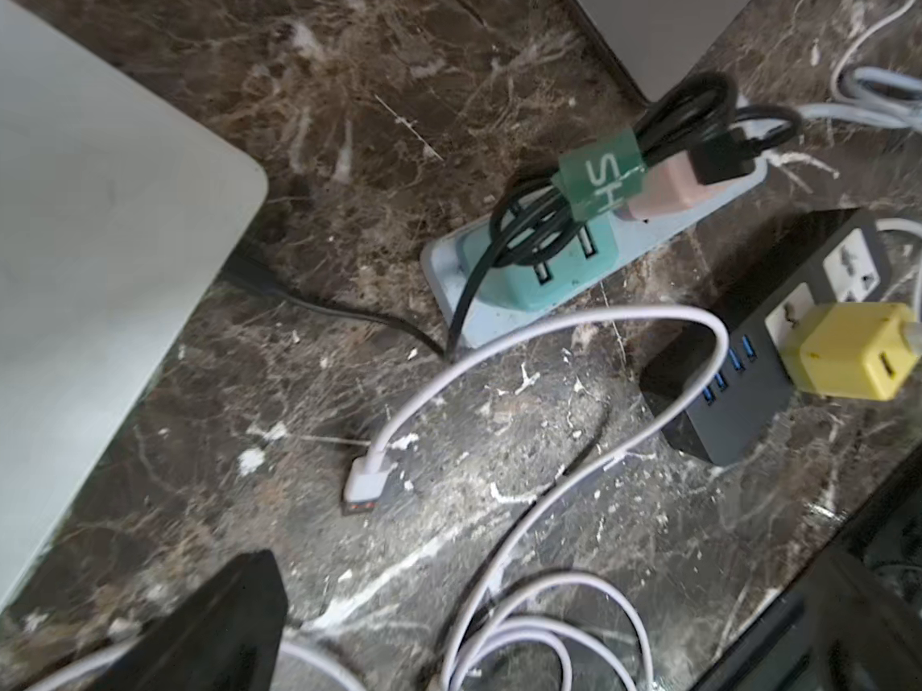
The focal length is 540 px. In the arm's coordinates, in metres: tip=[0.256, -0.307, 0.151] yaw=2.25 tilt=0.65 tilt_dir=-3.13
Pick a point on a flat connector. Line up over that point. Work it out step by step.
Flat connector: at (366, 488)
Spot straight below the gripper: (397, 423)
Offset right in the picture ~ -0.010 m
Offset up in the picture ~ -0.024 m
Picture right, in the arm's axes = (cos(yaw), sin(yaw)) = (cos(2.25), sin(2.25)) = (-0.628, 0.778)
Picture up, in the arm's axes = (-sin(yaw), cos(yaw)) = (-0.778, -0.628)
Move = offset right * picture right + offset up * picture up = -0.010 * (-0.628, 0.778) + (-0.024) * (-0.778, -0.628) = (0.025, 0.007) m
Target = tip + move = (0.256, -0.307) + (0.025, 0.007) = (0.281, -0.300) m
Distance to move = sqrt(0.025**2 + 0.007**2) = 0.026 m
Lined up to begin with (within 0.02 m)? 0.026 >= 0.02, so no
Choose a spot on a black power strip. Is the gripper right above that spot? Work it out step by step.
Black power strip: at (719, 404)
Spot straight below the gripper: (397, 423)
Offset right in the picture ~ 0.144 m
Offset up in the picture ~ -0.001 m
Picture right, in the arm's axes = (cos(yaw), sin(yaw)) = (cos(2.25), sin(2.25)) = (-0.628, 0.778)
Picture up, in the arm's axes = (-sin(yaw), cos(yaw)) = (-0.778, -0.628)
Move = offset right * picture right + offset up * picture up = 0.144 * (-0.628, 0.778) + (-0.001) * (-0.778, -0.628) = (-0.090, 0.113) m
Target = tip + move = (0.256, -0.307) + (-0.090, 0.113) = (0.166, -0.194) m
Distance to move = sqrt((-0.090)**2 + 0.113**2) = 0.144 m
Lined up (within 0.02 m)? 0.144 >= 0.02, so no
